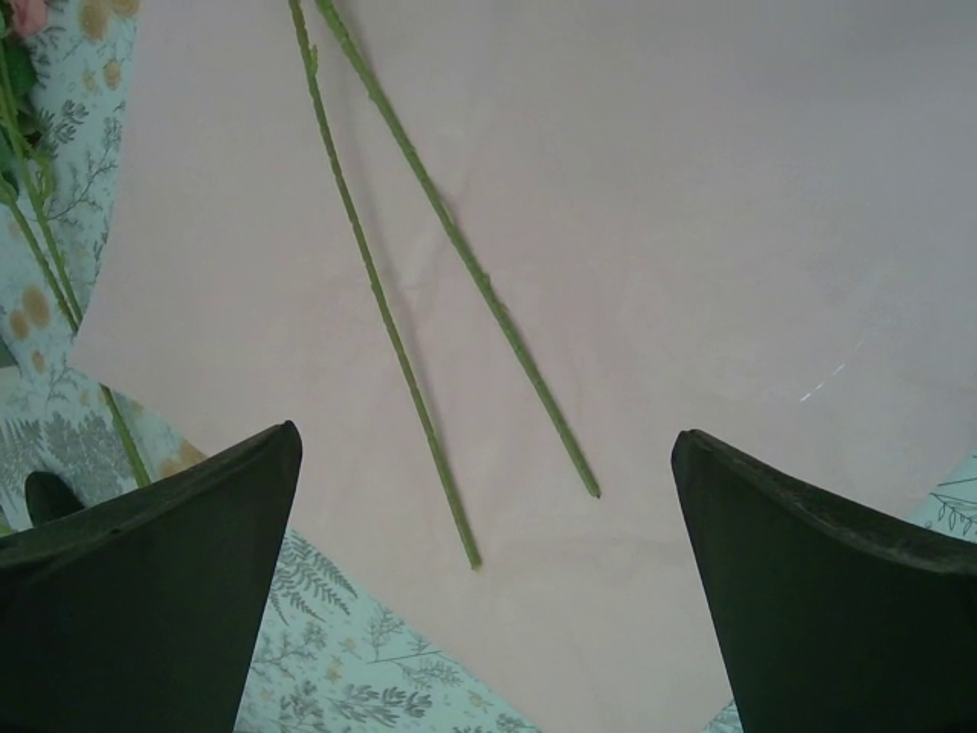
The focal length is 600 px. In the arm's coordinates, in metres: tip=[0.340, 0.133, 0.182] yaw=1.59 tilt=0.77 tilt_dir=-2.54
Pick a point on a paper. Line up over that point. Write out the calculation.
Paper: pixel (710, 197)
Going straight down, the gripper lands at: (651, 330)
Gap right in the picture ≈ 0.023 m
Gap up in the picture ≈ 0.063 m
Picture right, in the arm's axes = (cos(yaw), sin(yaw)) = (cos(1.59), sin(1.59)) = (-0.019, 1.000)
Picture up, in the arm's axes = (-sin(yaw), cos(yaw)) = (-1.000, -0.019)
Move = gap right × picture right + gap up × picture up = 0.023 × (-0.019, 1.000) + 0.063 × (-1.000, -0.019) = (-0.063, 0.022) m
Target = tip + move = (0.340, 0.133) + (-0.063, 0.022) = (0.277, 0.155) m
Distance to move = √((-0.063)² + 0.022²) = 0.067 m
Already lined up (within 0.02 m)? 0.067 ≥ 0.02, so no
